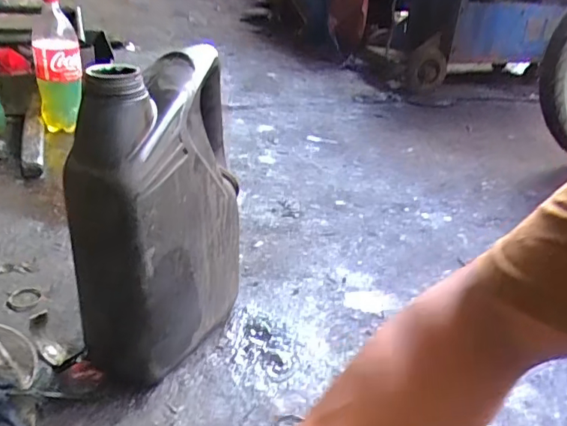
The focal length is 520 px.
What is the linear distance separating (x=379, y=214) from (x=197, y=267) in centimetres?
50.9

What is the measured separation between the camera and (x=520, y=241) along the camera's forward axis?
27.9 centimetres

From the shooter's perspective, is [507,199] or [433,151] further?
[433,151]

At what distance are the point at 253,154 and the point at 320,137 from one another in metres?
0.218

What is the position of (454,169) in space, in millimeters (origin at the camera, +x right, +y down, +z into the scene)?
(395, -100, 1205)

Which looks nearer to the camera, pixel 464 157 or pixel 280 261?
pixel 280 261

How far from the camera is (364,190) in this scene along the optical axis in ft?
3.604

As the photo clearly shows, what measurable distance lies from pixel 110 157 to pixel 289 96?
127.1cm

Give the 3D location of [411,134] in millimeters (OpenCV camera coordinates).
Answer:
(338, -207, 1374)

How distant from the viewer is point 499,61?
1796 mm

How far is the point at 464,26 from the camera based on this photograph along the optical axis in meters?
1.768

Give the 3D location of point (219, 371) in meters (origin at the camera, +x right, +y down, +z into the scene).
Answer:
(-0.076, 0.189, 0.621)

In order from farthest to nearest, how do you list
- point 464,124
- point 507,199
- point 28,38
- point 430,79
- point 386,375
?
point 430,79 > point 464,124 > point 28,38 > point 507,199 > point 386,375

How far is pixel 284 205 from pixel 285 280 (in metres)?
0.248

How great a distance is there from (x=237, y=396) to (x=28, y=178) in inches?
26.83

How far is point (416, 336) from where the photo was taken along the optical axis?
0.293 meters

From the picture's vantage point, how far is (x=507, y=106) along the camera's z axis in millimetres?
1581

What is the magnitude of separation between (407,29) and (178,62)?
1698 mm

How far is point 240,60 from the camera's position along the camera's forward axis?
174.5cm

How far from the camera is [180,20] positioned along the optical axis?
2293 millimetres

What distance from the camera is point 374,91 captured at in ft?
5.765

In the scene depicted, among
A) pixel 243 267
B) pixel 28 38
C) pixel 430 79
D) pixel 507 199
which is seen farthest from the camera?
pixel 430 79

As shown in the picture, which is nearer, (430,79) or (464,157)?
(464,157)
